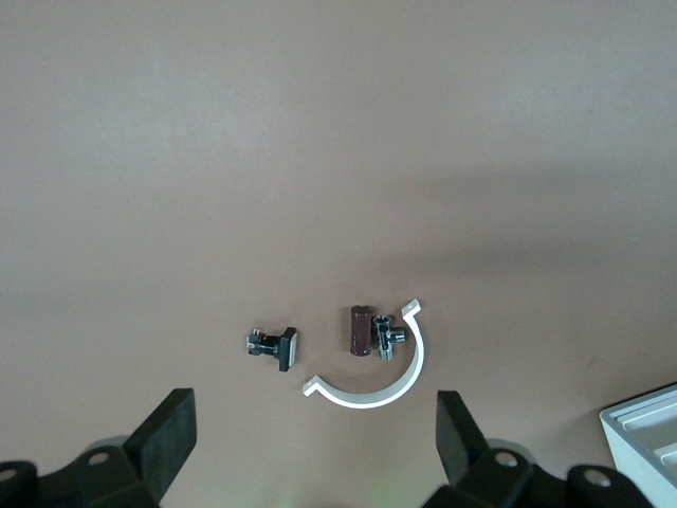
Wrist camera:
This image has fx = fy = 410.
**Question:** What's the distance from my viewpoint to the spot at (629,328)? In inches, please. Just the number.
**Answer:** 22.2

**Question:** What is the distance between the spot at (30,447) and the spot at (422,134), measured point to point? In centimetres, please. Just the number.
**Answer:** 70.9

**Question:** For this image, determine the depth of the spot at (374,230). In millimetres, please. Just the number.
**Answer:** 521

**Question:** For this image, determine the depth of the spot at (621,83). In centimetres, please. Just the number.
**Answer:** 47.9

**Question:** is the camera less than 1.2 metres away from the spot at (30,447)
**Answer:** yes

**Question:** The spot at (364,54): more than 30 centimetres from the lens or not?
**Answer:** yes

